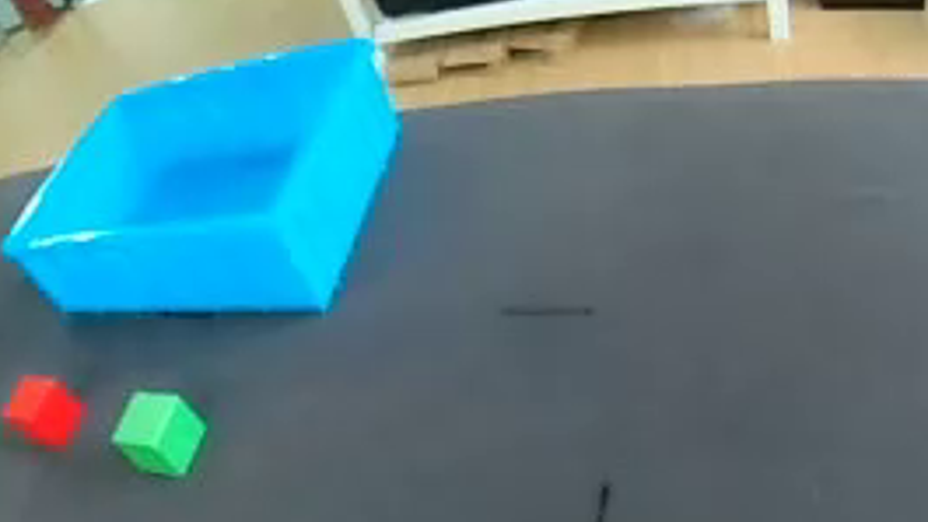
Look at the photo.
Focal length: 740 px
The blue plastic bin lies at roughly 20.2 inches from the camera.
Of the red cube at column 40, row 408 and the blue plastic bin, the red cube is less tall.
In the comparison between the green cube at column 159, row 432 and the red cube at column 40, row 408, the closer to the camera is the green cube.
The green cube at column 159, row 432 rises 1.1 inches from the table.
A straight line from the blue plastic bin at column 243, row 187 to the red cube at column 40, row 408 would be 8.3 inches long.
